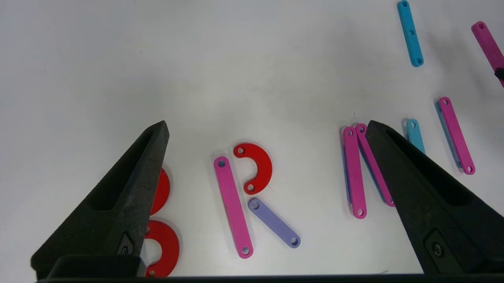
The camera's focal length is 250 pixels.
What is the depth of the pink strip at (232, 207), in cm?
31.2
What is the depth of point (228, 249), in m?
0.321
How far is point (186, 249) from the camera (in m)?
0.312
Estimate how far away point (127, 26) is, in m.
0.338
